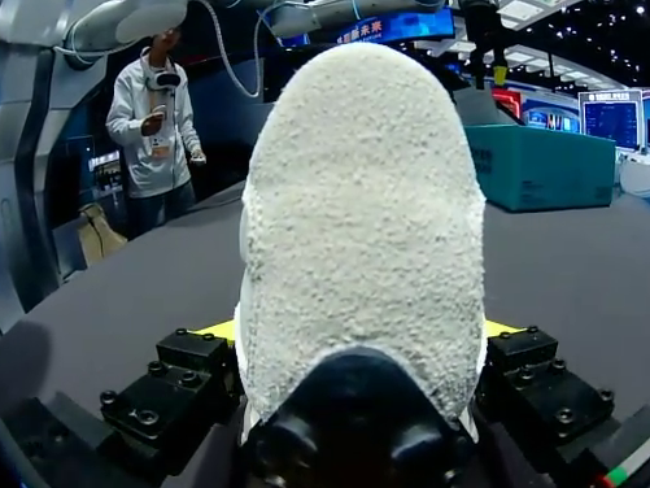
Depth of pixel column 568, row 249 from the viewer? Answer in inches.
approximately 8.6 inches

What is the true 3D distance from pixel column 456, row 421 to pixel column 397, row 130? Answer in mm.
approximately 80 millimetres

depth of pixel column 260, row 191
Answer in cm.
approximately 6.6 centimetres

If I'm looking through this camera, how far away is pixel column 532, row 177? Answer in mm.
approximately 332 millimetres

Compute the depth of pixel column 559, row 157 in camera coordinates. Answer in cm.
approximately 31.2 centimetres

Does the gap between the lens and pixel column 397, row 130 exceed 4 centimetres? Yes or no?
yes

